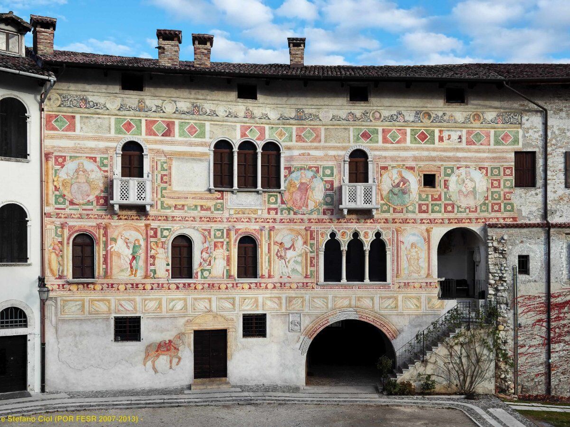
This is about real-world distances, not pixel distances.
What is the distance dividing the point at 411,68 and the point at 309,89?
4825 mm

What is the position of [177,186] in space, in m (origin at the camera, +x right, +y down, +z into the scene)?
(-3.89, -0.96, 19.19)

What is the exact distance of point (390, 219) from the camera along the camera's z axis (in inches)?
785

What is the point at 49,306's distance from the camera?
18215 mm

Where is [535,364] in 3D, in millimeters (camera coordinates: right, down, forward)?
(9370, 5664, 19864)

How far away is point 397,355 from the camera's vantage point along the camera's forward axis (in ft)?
64.8

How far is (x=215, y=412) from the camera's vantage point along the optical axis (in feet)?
55.0

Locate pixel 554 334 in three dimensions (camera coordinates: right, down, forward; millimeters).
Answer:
(10076, 4513, 19817)

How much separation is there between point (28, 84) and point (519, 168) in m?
18.1

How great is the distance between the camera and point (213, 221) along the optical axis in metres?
19.4

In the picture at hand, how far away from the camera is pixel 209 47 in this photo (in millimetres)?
20092

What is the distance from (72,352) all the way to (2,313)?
262cm

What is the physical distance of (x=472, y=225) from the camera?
66.1 ft

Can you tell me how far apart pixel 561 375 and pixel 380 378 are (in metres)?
6.68

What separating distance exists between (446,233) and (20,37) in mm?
17816

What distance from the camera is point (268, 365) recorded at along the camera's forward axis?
63.8 ft

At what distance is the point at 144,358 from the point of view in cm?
1873

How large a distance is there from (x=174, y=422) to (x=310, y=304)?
6443 millimetres
